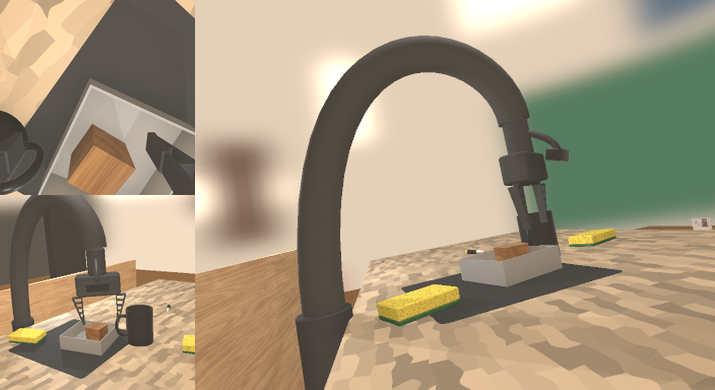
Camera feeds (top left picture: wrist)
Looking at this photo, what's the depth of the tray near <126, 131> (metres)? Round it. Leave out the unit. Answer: 0.23
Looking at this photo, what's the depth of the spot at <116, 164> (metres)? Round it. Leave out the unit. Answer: 0.18
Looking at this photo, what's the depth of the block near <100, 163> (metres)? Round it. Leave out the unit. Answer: 0.17
